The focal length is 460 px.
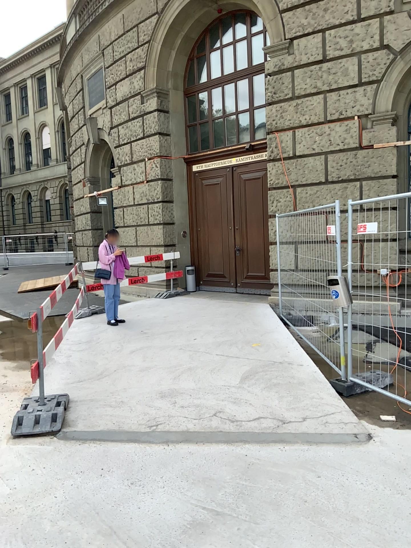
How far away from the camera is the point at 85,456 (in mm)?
3381

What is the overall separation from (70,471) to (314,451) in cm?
175

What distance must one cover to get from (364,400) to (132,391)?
7.49 feet

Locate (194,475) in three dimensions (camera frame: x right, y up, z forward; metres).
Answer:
(-0.08, -1.35, 3.04)

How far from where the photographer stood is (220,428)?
3.77m

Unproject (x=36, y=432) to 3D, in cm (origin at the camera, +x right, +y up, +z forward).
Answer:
(-139, -131, 372)

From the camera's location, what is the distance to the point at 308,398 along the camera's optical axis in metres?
4.36

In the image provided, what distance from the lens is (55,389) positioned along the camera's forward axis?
4.70m

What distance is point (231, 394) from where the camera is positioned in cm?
452

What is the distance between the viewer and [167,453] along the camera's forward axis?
3395mm

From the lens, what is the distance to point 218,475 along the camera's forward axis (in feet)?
9.96

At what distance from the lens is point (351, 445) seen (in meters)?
3.45

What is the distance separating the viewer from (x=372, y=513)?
102 inches

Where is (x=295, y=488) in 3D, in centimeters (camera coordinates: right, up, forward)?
(56, -136, 287)

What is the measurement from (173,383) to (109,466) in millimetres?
1687
